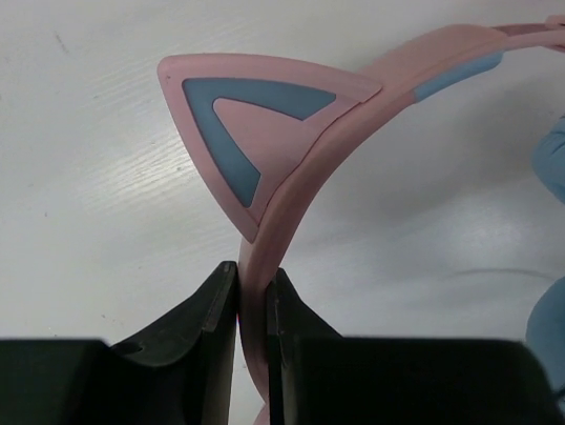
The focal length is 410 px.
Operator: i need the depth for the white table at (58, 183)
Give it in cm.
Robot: 32.4 cm.
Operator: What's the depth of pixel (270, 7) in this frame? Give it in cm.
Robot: 29.1 cm.
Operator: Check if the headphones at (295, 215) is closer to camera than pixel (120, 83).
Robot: Yes.
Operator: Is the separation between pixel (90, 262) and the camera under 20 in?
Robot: Yes.
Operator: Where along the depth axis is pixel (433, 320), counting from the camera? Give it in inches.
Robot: 13.3 in.
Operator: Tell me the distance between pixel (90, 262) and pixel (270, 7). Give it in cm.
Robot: 24.3 cm.
